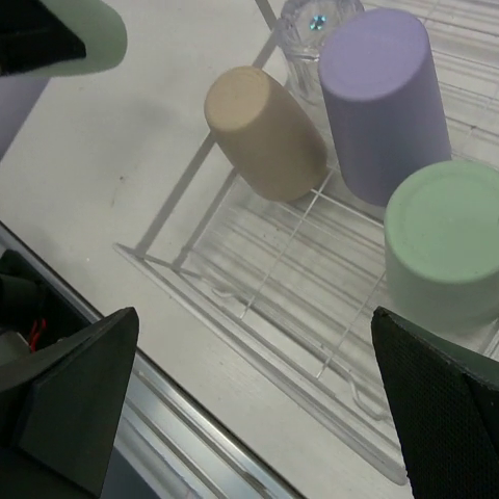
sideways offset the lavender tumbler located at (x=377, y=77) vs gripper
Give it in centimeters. Relative to the jaws, the side-to-side position of the lavender tumbler located at (x=377, y=77) is 6.6 cm right.
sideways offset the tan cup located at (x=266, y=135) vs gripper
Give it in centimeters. Relative to the jaws, the side-to-side position of the tan cup located at (x=266, y=135) is 0.9 cm right.
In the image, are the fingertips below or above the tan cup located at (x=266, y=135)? In the image, the fingertips are below the tan cup located at (x=266, y=135).
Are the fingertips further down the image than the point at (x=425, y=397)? No.
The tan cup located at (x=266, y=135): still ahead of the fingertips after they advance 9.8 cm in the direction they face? yes
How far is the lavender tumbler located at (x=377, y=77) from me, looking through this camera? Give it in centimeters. Looking through the camera, the lavender tumbler located at (x=377, y=77) is about 21.7 cm away.
